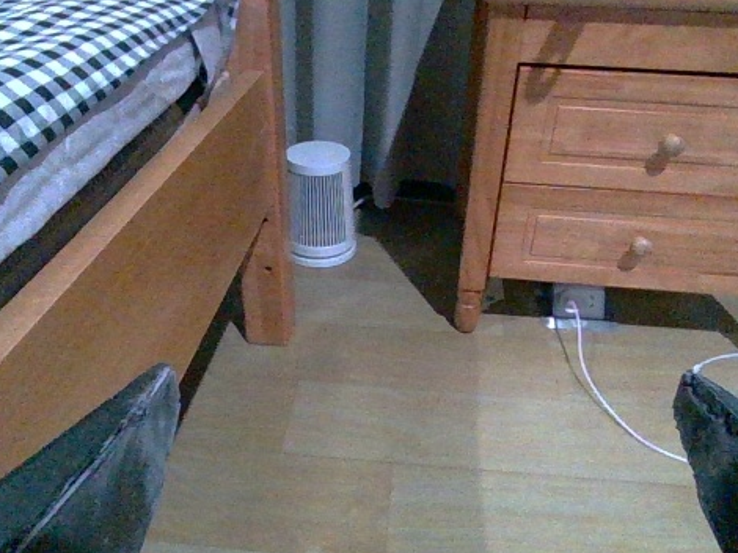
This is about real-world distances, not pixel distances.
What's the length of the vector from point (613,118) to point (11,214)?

About 25.5 inches.

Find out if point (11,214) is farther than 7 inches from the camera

yes

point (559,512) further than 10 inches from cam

yes

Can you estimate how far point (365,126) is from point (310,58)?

They're about 5.6 inches apart.

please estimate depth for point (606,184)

I'd say 30.6 inches.

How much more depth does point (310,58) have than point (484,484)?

It's 9.2 inches farther away.

